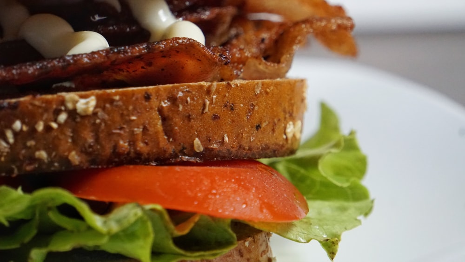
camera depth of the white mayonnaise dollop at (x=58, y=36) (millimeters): 154
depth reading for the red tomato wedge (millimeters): 146
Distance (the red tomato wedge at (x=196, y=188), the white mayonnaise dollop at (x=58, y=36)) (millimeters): 46
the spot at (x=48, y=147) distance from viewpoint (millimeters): 145
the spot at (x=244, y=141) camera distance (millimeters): 164
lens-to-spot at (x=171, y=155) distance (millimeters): 154
